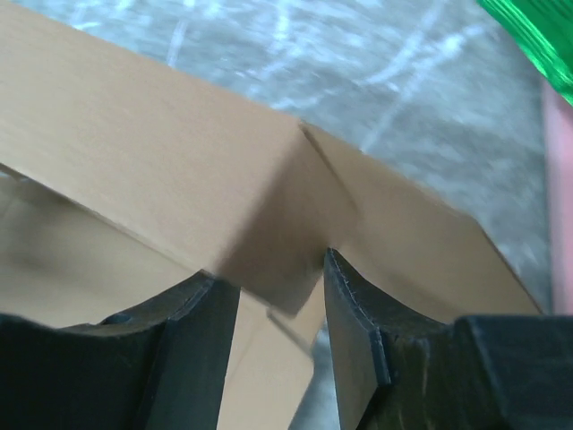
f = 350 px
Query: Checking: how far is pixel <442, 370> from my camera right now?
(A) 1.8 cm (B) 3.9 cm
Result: B
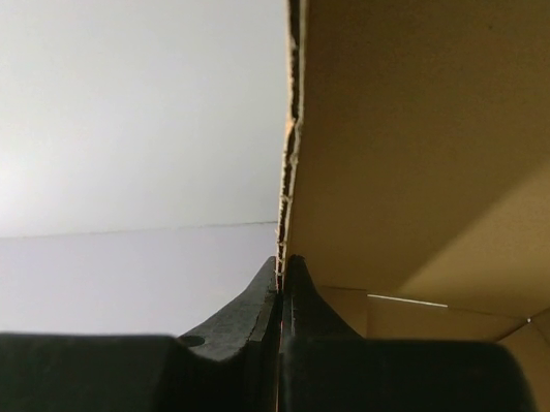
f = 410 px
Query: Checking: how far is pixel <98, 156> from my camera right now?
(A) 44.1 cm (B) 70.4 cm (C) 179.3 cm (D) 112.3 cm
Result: B
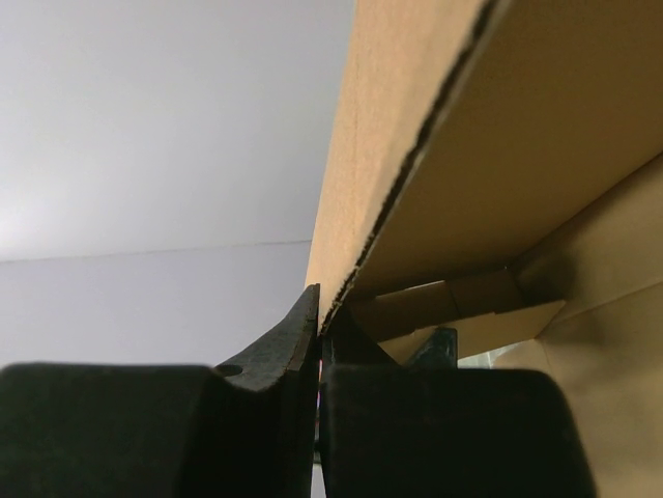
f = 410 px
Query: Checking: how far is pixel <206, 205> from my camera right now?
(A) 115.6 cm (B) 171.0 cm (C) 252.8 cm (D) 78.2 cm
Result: D
